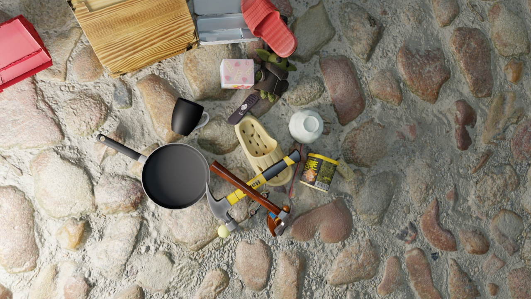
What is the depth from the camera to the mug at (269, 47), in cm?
121.8
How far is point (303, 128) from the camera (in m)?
1.207
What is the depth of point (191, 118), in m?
1.121
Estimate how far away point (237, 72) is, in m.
1.137
